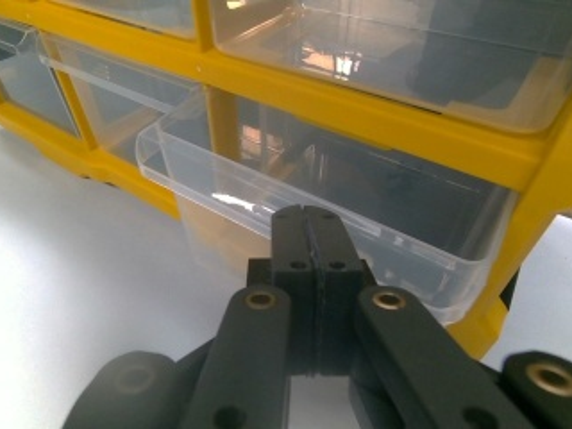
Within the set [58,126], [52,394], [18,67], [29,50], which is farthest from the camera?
[58,126]

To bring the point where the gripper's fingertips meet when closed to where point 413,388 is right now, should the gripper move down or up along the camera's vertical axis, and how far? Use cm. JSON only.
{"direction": "down", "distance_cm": 1.7}

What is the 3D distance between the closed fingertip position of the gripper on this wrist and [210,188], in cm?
4.4

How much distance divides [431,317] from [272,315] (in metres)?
0.028

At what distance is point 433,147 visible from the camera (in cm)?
11.4

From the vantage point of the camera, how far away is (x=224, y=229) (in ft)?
0.580

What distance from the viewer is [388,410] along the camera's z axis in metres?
0.066

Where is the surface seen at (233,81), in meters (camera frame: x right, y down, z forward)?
(-0.020, -0.049, 0.142)

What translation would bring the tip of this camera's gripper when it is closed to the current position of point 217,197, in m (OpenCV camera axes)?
(-0.029, -0.012, 0.029)

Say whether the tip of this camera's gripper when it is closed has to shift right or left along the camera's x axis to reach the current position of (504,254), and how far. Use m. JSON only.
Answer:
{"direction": "right", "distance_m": 0.050}

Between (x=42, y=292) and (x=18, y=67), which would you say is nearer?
(x=42, y=292)

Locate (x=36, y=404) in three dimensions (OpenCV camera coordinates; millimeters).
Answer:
(-111, 85, 167)

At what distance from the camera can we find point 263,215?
0.440 feet

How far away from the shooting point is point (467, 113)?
0.356 feet

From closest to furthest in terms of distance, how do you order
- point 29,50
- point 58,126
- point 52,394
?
point 52,394 < point 29,50 < point 58,126

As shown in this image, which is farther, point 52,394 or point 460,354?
point 52,394

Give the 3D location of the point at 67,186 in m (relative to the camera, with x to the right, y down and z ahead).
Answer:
(-0.156, -0.020, 0.269)

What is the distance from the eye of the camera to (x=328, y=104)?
12.5 cm

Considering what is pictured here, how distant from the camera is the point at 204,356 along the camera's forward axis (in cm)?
6.6

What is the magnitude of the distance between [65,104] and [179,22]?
0.432 ft

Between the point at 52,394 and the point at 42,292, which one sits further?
the point at 42,292

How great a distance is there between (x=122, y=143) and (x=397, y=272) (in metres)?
0.197

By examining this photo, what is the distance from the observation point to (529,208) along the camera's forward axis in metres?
0.105

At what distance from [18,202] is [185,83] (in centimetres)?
17.8

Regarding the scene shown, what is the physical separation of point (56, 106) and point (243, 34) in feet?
0.567

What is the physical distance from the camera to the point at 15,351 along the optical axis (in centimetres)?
18.4
